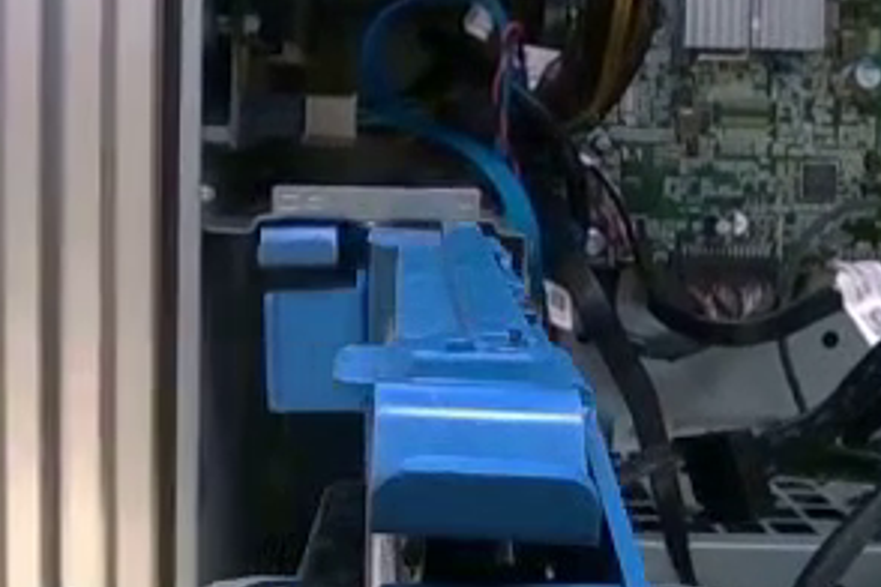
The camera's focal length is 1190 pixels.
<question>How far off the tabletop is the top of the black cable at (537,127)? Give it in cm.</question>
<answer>9.7 cm.</answer>
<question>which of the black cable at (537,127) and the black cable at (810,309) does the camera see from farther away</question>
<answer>The black cable at (810,309).</answer>
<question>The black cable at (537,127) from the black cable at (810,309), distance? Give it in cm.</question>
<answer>12.8 cm.</answer>
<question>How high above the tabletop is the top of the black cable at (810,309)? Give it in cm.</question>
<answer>3.1 cm.</answer>
